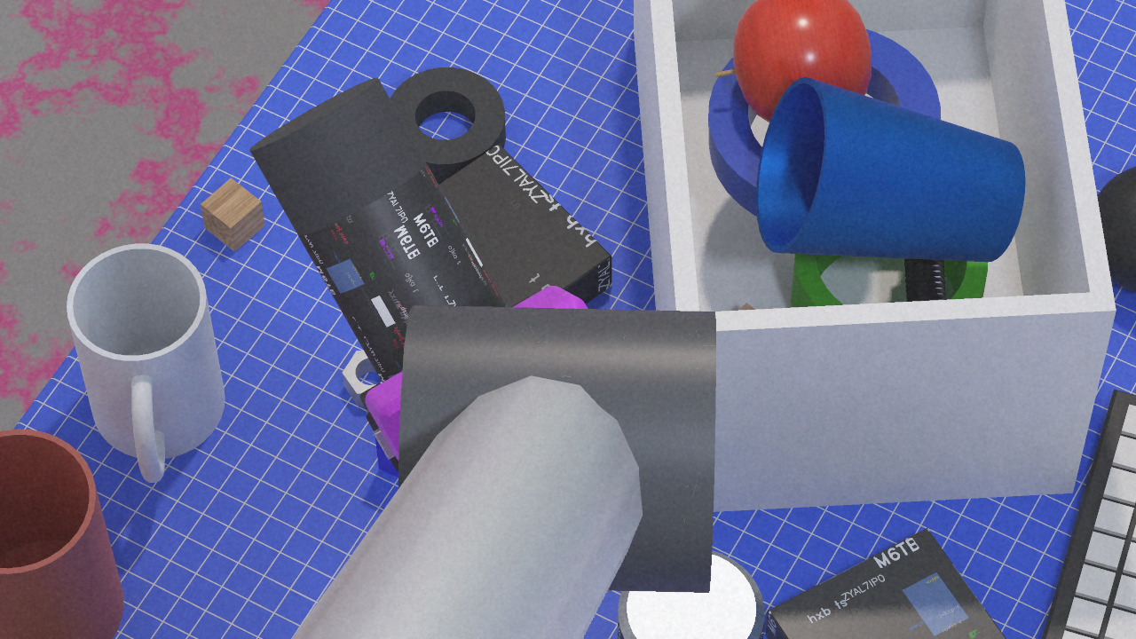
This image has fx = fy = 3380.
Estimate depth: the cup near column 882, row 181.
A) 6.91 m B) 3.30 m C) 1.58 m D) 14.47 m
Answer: C
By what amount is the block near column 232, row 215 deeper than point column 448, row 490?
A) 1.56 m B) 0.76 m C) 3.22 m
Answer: B
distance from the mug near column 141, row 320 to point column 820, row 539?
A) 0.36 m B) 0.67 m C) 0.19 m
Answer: A
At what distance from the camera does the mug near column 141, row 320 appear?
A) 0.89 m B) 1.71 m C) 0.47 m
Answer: B
